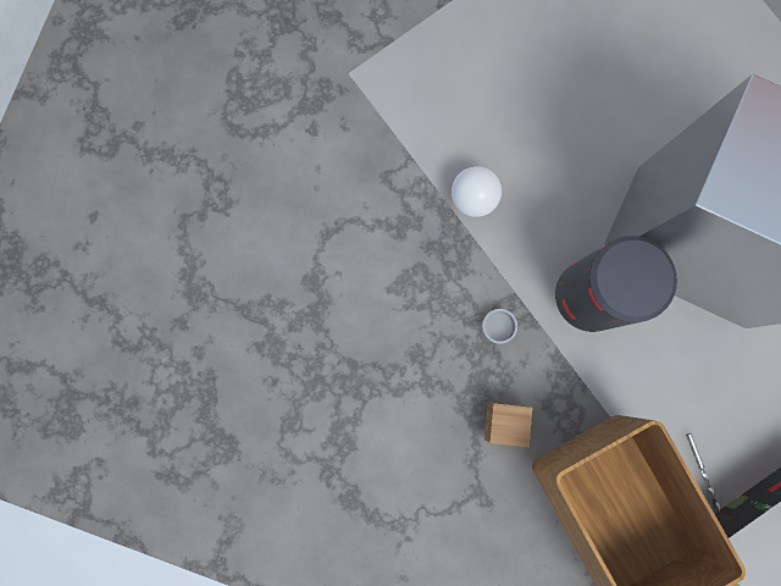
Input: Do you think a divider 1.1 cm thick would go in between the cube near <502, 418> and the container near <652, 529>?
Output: yep
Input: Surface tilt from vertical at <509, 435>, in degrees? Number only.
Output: 90
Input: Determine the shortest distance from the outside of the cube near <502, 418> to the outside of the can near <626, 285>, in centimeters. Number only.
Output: 8.4
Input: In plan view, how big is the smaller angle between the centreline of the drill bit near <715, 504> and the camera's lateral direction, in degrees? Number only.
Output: 71
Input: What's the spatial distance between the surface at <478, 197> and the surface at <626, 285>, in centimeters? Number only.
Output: 15.4
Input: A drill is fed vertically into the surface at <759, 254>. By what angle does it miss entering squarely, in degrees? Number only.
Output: 90
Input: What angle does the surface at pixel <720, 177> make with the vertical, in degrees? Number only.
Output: 90
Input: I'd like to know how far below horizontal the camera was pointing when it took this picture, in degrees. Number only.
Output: 83
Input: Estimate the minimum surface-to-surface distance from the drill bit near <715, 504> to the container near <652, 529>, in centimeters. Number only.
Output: 3.0
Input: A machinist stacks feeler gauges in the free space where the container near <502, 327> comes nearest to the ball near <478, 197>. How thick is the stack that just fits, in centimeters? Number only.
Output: 8.4
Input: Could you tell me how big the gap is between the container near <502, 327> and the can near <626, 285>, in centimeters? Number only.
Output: 4.1
